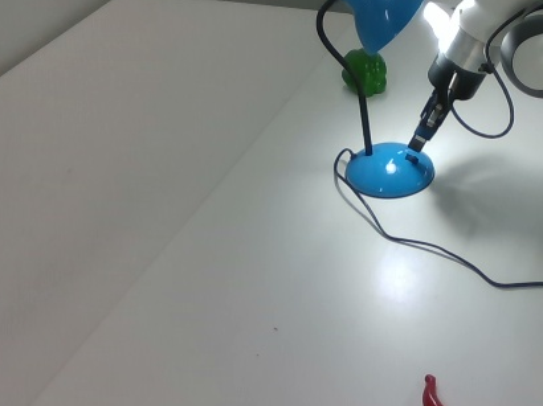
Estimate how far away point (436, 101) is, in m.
1.12
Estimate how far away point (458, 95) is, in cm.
111.3
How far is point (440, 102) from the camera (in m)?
1.12
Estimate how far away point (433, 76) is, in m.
1.11
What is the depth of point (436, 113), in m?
1.13
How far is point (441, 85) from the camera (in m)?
1.11
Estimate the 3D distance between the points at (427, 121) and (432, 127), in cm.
1.2
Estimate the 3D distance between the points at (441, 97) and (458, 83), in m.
0.03
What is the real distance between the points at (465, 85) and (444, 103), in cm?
4.1
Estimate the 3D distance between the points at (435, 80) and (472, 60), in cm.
6.9
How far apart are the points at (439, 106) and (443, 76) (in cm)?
4.7
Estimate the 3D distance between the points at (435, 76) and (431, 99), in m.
0.04
